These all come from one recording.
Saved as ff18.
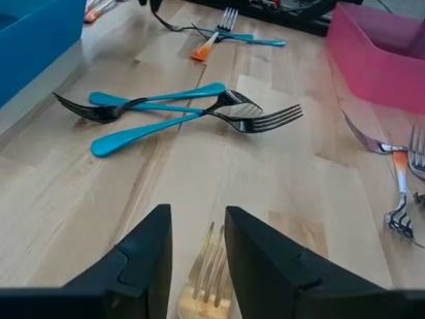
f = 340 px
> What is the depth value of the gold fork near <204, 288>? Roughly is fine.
197 millimeters
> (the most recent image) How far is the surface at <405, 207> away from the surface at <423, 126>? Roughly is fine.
195 millimeters
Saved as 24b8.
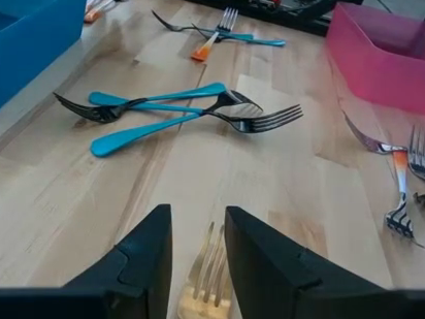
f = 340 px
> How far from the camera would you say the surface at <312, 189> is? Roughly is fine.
299 millimeters
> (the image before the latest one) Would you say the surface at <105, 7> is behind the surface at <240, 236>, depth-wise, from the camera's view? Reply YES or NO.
YES
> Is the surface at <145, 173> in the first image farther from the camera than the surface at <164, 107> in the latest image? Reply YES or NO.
NO
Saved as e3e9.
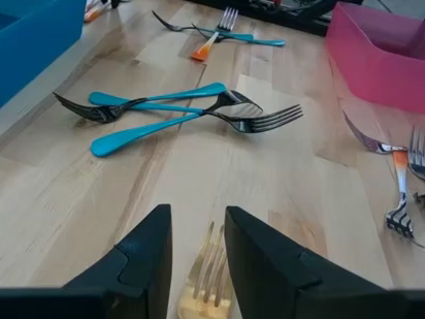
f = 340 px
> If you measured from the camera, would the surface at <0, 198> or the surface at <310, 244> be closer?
the surface at <0, 198>
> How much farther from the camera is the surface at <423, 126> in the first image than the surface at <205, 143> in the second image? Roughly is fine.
150 millimeters
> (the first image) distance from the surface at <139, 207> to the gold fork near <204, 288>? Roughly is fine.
71 millimeters
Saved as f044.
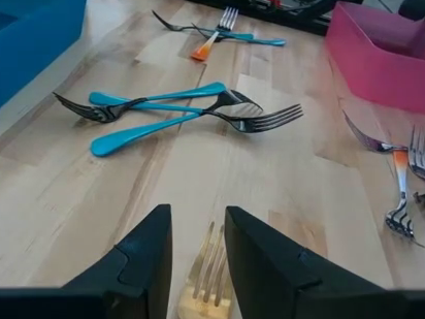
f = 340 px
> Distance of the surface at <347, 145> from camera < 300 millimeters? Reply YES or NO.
NO
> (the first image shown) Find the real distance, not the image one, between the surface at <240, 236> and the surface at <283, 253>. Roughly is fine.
17 millimeters
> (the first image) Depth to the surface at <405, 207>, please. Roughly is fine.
314 millimeters
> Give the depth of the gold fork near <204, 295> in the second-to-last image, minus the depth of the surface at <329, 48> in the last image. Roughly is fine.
-418 millimeters
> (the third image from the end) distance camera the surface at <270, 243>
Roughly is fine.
80 millimeters
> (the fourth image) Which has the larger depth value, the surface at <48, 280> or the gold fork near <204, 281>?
the gold fork near <204, 281>
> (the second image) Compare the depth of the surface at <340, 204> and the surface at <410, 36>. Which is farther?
the surface at <410, 36>
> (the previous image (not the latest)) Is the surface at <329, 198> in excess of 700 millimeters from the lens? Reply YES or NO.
NO
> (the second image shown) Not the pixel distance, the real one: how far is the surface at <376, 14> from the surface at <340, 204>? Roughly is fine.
491 millimeters
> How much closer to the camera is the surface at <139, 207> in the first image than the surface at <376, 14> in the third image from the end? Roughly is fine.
406 millimeters
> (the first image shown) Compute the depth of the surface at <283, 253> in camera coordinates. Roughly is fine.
74 millimeters
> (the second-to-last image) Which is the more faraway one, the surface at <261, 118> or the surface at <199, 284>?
the surface at <261, 118>
